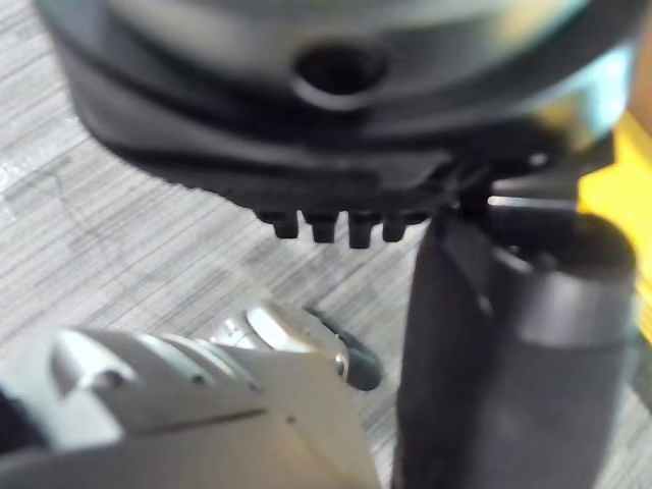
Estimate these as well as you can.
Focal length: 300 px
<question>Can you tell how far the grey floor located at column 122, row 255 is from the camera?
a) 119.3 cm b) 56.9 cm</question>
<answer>b) 56.9 cm</answer>
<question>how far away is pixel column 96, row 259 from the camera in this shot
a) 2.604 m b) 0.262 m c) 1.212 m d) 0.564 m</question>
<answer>d) 0.564 m</answer>
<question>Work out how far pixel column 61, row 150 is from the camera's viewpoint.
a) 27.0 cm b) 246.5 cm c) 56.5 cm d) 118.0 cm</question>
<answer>c) 56.5 cm</answer>
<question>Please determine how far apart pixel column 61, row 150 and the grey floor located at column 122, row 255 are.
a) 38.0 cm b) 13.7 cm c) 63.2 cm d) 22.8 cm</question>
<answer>d) 22.8 cm</answer>
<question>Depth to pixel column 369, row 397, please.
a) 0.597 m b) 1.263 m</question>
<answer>a) 0.597 m</answer>
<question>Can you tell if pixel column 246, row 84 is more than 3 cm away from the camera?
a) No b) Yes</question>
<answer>b) Yes</answer>
